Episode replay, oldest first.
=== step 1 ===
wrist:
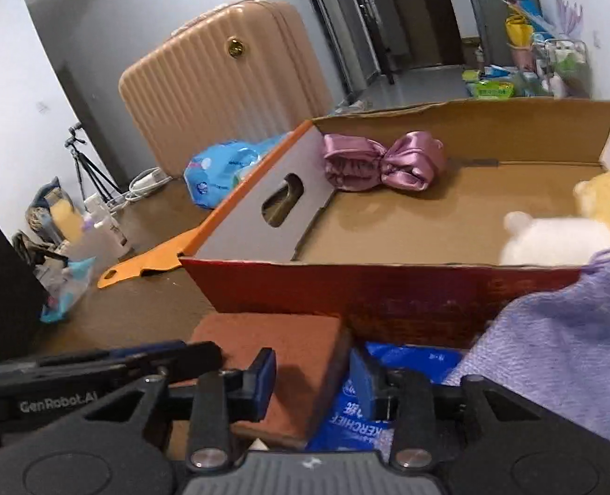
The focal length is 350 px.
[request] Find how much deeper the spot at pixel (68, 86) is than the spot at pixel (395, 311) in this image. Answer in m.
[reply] It's 2.955m farther away.
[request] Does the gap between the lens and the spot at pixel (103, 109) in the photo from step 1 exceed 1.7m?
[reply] Yes.
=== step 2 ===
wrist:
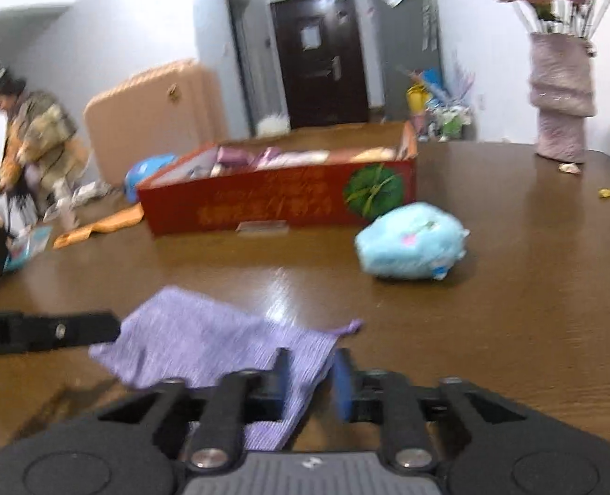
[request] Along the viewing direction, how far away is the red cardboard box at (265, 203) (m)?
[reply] 0.351m.
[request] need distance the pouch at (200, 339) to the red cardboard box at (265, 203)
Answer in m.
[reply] They're about 0.183m apart.
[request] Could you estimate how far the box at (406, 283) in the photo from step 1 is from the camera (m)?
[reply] Somewhere near 0.140m.
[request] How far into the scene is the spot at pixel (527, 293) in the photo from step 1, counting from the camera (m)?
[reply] I'd say 0.115m.
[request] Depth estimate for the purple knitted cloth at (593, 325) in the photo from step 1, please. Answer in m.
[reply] Close to 0.094m.
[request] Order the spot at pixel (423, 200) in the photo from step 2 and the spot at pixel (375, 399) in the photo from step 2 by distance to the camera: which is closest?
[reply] The spot at pixel (375, 399) in the photo from step 2 is closest.
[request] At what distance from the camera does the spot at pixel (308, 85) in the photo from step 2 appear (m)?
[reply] Depth: 4.314m.
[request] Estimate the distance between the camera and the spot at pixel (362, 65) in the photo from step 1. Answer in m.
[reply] Approximately 3.527m.
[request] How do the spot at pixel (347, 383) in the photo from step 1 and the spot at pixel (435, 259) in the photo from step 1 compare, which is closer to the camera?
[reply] The spot at pixel (347, 383) in the photo from step 1, I think.
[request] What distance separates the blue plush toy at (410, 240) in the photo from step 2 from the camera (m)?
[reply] Approximately 0.236m.
